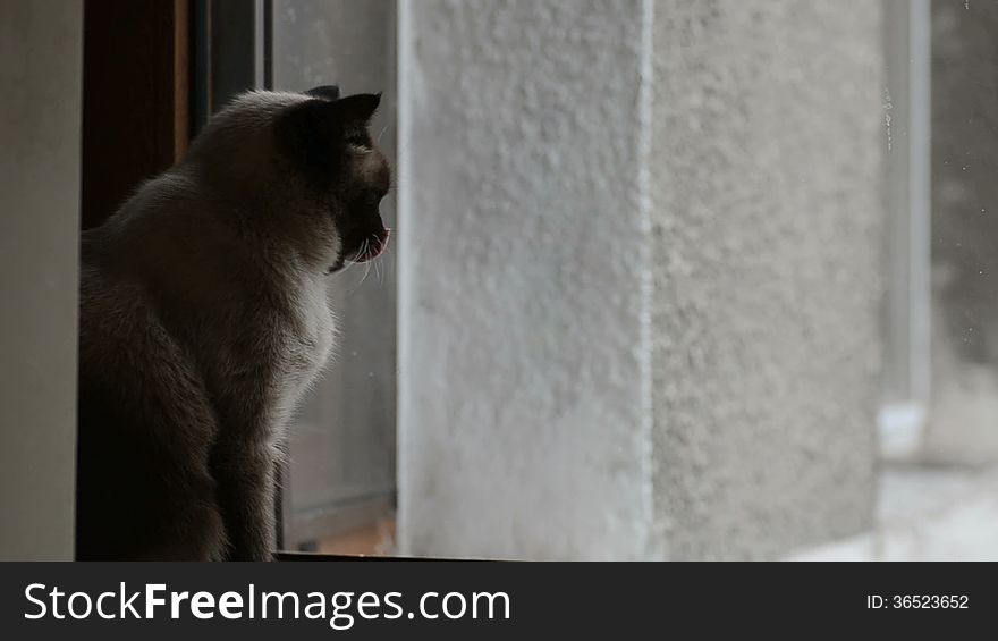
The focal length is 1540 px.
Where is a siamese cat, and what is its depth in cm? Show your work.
Position in the image: (216, 322)
Edge pixels: (124, 557), (318, 87)
Apparent size = √((318 - 124)² + (557 - 87)²) = 508 px
Real size ≈ 37.0 cm
Distance = focal length · real size / apparent size = 1540 · 37.0 / 508 = 112.2 cm
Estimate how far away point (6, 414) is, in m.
0.920
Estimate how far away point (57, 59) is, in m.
0.949
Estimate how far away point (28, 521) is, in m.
0.926
